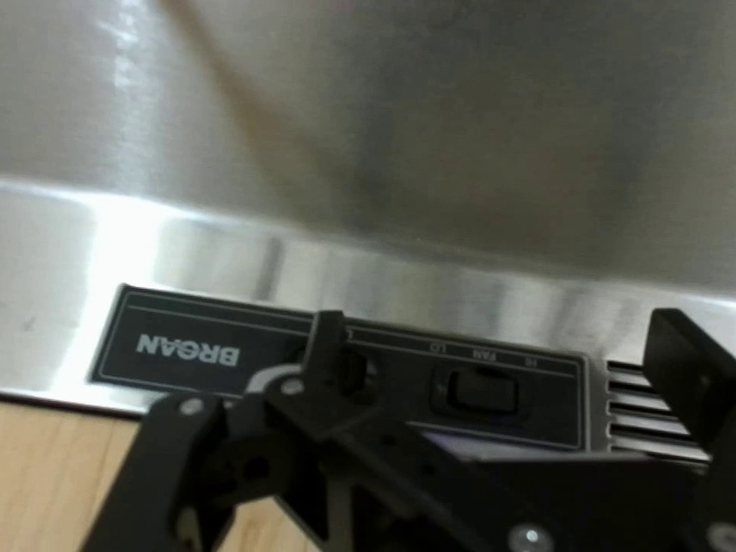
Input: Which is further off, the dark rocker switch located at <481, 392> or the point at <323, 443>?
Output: dark rocker switch located at <481, 392>
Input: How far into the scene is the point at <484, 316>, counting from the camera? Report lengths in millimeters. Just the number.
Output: 177
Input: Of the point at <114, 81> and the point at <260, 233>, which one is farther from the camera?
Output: point at <260, 233>
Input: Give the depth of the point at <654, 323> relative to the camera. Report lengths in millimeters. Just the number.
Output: 153
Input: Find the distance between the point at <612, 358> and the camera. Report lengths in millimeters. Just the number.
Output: 174
